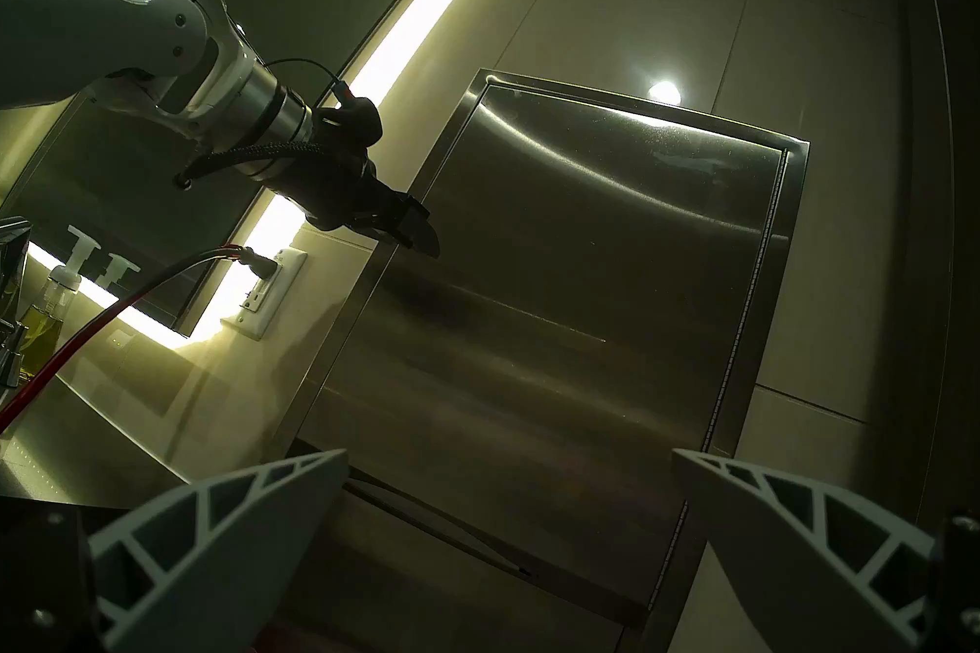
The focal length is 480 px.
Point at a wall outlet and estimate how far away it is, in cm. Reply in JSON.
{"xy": [252, 320], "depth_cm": 55.5}
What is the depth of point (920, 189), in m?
0.477
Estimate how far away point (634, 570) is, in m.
0.406
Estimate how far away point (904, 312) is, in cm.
44.1
